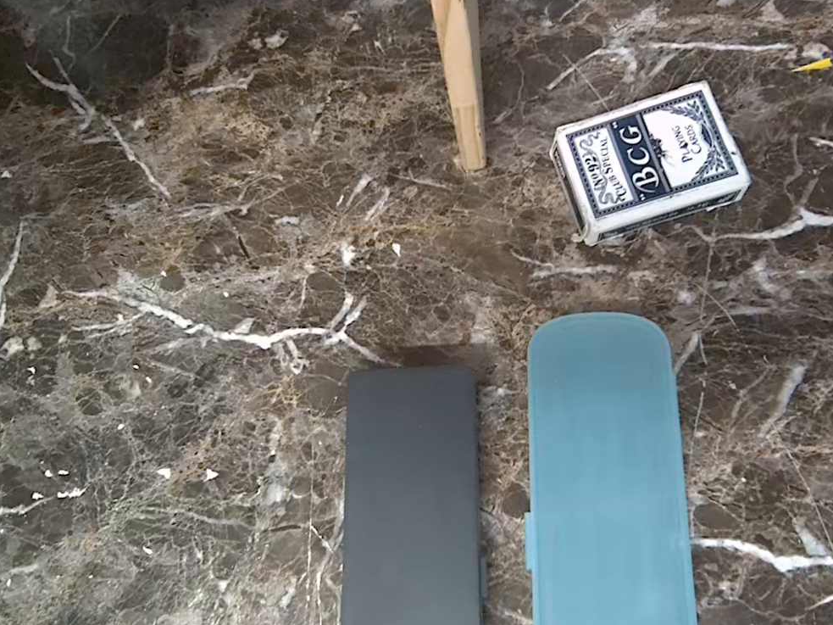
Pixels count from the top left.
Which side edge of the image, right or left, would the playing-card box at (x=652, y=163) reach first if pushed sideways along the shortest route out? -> right
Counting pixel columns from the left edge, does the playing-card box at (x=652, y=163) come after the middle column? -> yes
